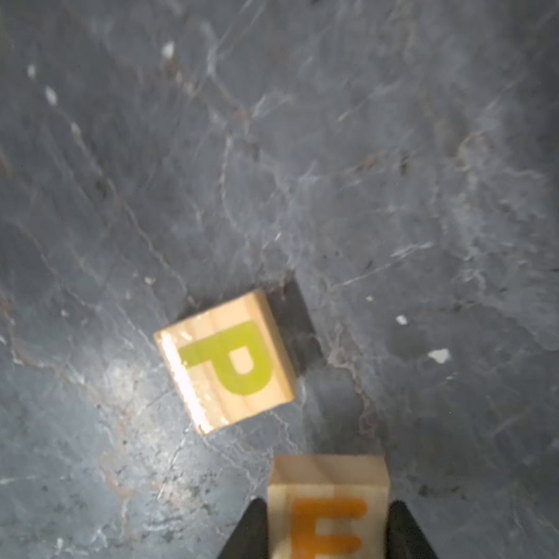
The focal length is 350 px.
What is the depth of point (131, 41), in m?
0.09
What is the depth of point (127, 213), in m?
0.10
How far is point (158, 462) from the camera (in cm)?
11.5
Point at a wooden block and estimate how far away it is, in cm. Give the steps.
Location: (327, 493)
Opposite edges: (268, 531), (385, 531)
Apparent span = 385 - 268 = 117 px
Real span ≈ 2.7 cm
Depth = focal length * real span / apparent span = 350 * 2.7 / 117 = 8.1 cm
